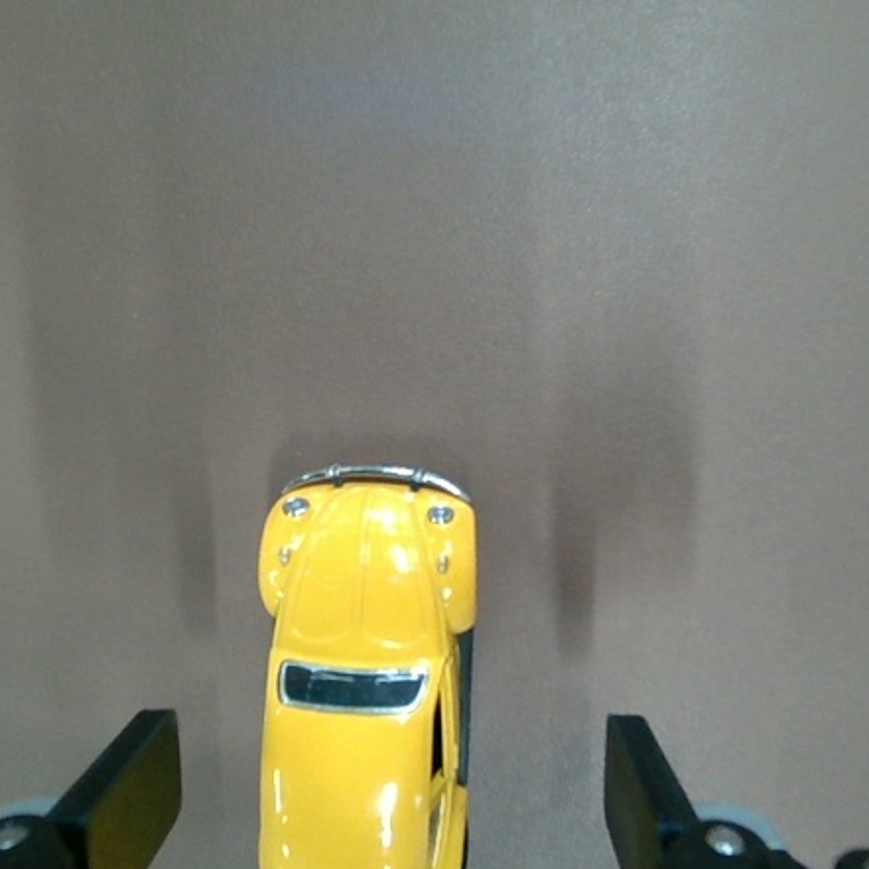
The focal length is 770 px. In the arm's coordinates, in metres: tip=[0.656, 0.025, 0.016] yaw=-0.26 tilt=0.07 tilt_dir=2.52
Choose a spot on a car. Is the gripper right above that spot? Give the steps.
Car: pixel (365, 692)
Spot straight below the gripper: (400, 733)
Gap right in the picture ≈ -0.006 m
Gap up in the picture ≈ 0.013 m
Picture right, in the arm's axes = (cos(yaw), sin(yaw)) = (cos(-0.26), sin(-0.26)) = (0.966, -0.257)
Picture up, in the arm's axes = (-sin(yaw), cos(yaw)) = (0.257, 0.966)
Move = gap right · picture right + gap up · picture up = -0.006 · (0.966, -0.257) + 0.013 · (0.257, 0.966) = (-0.002, 0.014) m
New position = tip + move = (0.656, 0.025) + (-0.002, 0.014) = (0.654, 0.039) m
Distance to move = √((-0.002)² + 0.014²) = 0.014 m
Lined up (within 0.02 m)? 0.014 < 0.02, so yes
